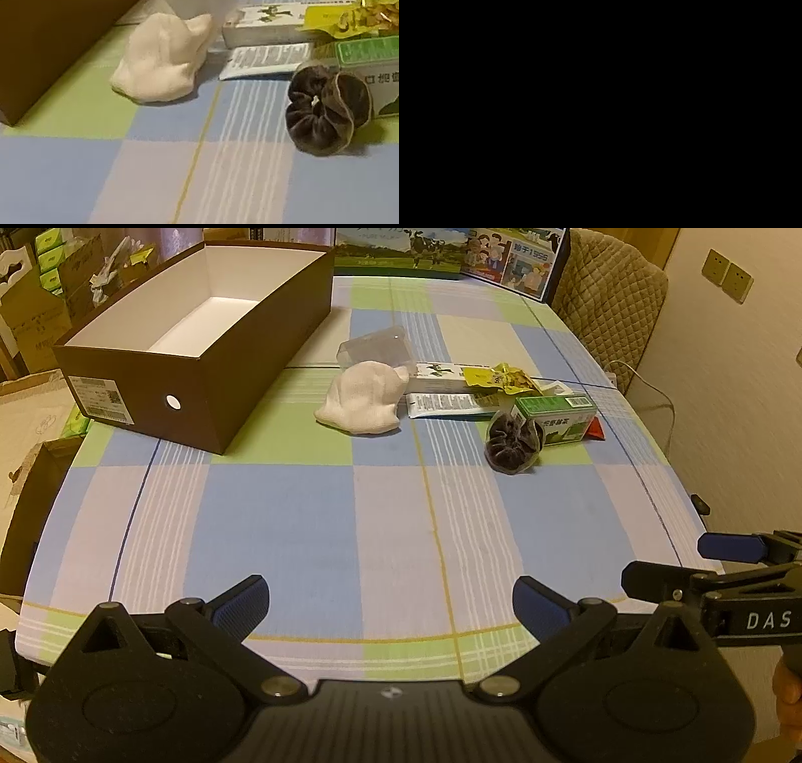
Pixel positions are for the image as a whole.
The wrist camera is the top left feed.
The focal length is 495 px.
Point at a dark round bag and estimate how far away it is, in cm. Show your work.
Pixel: (329, 109)
Edges: (313, 155), (339, 70)
Apparent size = √((339 − 313)² + (155 − 70)²) = 89 px
True size ≈ 6.5 cm
Depth = focal length × true size / apparent size = 495 × 6.5 / 89 = 36.2 cm
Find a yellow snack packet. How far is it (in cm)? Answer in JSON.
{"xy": [371, 17], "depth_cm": 39.2}
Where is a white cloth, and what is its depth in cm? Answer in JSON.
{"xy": [164, 56], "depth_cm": 41.0}
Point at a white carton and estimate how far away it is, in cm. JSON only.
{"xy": [266, 27], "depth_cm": 43.3}
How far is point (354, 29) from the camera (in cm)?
38.9
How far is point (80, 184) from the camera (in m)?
0.38
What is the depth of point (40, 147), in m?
0.41
